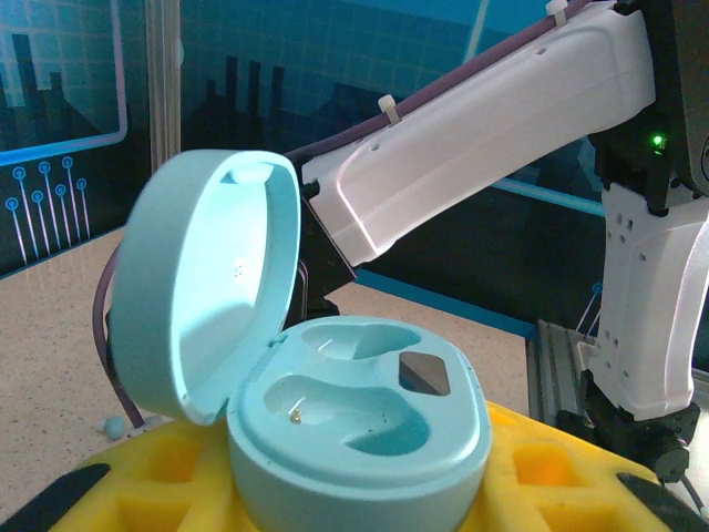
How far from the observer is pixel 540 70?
8.08 inches

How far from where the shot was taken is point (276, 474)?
0.053m

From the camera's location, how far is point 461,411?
6.5 cm

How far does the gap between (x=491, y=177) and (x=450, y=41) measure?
46.2cm

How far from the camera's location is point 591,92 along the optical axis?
8.28 inches

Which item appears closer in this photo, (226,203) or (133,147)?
(226,203)

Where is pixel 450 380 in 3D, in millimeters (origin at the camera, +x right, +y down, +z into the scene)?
(16, 20, 73)

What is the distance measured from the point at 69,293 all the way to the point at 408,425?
2.107 ft

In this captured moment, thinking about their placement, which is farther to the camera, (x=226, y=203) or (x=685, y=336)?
(x=685, y=336)

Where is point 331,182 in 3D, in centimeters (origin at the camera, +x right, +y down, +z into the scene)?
(-1.1, -4.1, 21.5)

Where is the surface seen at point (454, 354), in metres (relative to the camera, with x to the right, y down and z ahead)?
(0.019, 0.017, 0.083)

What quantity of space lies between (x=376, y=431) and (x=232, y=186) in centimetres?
4.8

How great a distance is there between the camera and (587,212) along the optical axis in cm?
62.9

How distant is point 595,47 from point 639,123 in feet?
0.219

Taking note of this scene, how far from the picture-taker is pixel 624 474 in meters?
0.061

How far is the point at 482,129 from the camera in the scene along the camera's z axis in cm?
21.6

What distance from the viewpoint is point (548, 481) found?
67 millimetres

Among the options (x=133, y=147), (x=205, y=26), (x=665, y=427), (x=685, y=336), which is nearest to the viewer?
(x=685, y=336)

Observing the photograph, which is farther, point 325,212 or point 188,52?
point 188,52

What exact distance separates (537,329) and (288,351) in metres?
0.703

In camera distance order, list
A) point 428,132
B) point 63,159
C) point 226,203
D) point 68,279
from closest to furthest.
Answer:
point 226,203 → point 428,132 → point 68,279 → point 63,159

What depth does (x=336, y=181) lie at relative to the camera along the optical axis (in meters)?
0.215

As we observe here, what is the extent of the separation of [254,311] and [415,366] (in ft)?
0.128
